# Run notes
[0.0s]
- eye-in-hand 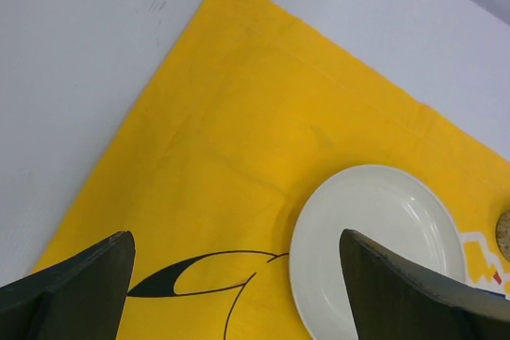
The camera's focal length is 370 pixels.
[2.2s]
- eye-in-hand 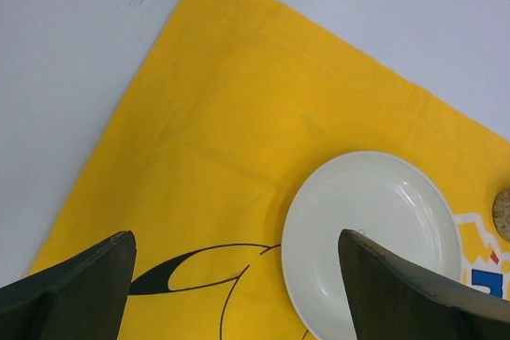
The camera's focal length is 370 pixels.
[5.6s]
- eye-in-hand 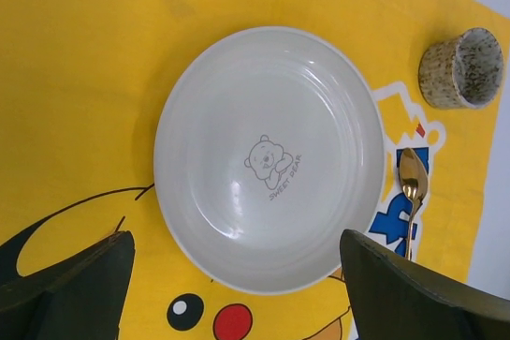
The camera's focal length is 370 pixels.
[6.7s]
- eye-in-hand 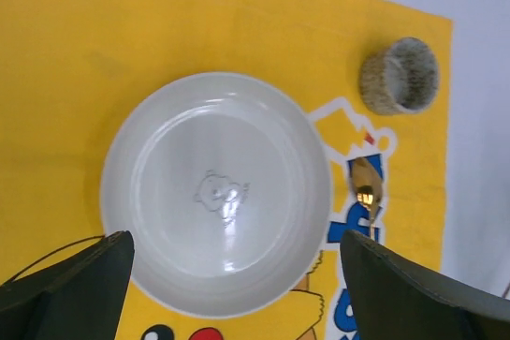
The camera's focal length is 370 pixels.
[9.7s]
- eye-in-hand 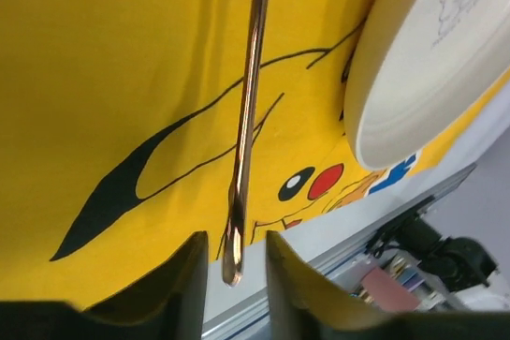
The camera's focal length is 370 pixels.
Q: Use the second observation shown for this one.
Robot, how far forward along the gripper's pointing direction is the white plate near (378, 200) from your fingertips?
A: Approximately 15.4 cm.
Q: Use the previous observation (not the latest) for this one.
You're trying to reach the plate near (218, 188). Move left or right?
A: Left, judging by the image.
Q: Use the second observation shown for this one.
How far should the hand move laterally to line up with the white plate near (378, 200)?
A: For the white plate near (378, 200): 14.6 cm right.
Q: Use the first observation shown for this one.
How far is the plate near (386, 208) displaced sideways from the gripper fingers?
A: 15.5 cm right, roughly.
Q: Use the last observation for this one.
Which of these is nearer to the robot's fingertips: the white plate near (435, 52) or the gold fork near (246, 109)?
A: the gold fork
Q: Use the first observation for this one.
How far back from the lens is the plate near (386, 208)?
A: About 37.4 cm from the camera.
